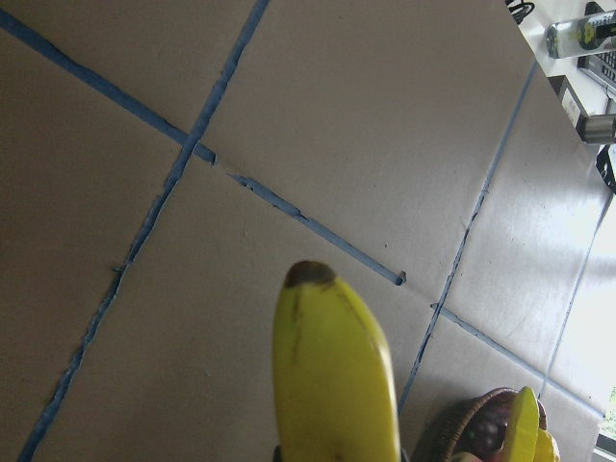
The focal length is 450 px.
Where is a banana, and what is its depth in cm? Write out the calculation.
Position in the image: (334, 394)
Opposite edges: (273, 367), (390, 358)
Span in pixels = sqrt((390 - 273)^2 + (367 - 358)^2) = 117 px
Real span: about 3.5 cm
Distance from the camera = focal length * real span / span in pixels = 450 * 3.5 / 117 = 13.5 cm
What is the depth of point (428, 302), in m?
0.578
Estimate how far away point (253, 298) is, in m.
0.414
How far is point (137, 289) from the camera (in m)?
0.346
